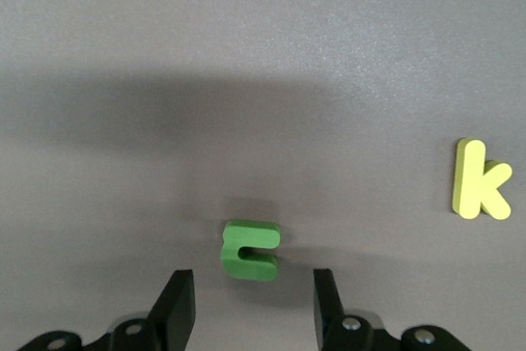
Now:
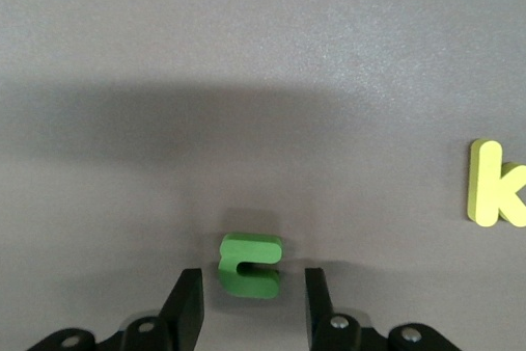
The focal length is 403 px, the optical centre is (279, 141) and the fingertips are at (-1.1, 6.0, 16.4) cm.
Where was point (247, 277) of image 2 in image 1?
[248, 260]
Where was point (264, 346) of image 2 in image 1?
[262, 324]
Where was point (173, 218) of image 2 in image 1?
[179, 205]
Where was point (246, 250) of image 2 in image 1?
[247, 236]
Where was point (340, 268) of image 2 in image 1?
[334, 254]
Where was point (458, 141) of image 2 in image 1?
[445, 140]
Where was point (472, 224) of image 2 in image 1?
[456, 216]
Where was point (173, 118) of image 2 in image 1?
[181, 112]
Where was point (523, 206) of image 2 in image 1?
[503, 200]
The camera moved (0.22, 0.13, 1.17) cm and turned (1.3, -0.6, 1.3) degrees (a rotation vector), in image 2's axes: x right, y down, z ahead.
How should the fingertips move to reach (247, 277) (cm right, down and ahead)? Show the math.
Match in image 1: (248, 260)
Lens distortion: small
With the camera's turn undone = (248, 260) rotated by (-1.3, 0.6, -1.3) degrees = (255, 271)
Parallax in x = 255 - 247 = 8 px, too small to triangulate
Depth by eye ≈ 15.5 cm
Right of the camera = (x - centre x) × depth / focal length = (247 - 279) × 15.5 / 403 = -1.2 cm
Down from the camera = (y - centre y) × depth / focal length = (277 - 141) × 15.5 / 403 = 5.2 cm
Offset = (right, down, depth) - fingertips = (-1.2, 5.2, 15.5) - (-1.1, 6.0, 16.4) = (-0.1, -0.8, -0.9) cm
Would closing now pinch that exact spot? yes
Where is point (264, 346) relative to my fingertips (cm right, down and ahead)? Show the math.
Match in image 1: (262, 324)
Lens distortion: small
With the camera's turn undone = (262, 324) rotated by (-1.3, 0.6, -1.3) degrees = (270, 335)
Parallax in y = 335 - 346 = -11 px
Pixels from centre = 335 - 141 = 194 px
Depth = (focal length × move down - pixels from centre × move ahead) / parallax = (403 × 0.13 - 194 × 1.17) / (-11) = (52.39 - 226.98) / (-11) = -174.59 / (-11) = 15.9 cm
Right of the camera = (x - centre x) × depth / focal length = (264 - 279) × 15.9 / 403 = -0.6 cm
Down from the camera = (y - centre y) × depth / focal length = (346 - 141) × 15.9 / 403 = 8.1 cm
Offset = (right, down, depth) - fingertips = (-0.6, 8.1, 15.9) - (-1.1, 6.0, 16.4) = (0.5, 2.1, -0.5) cm
Would closing now pinch that exact spot? no
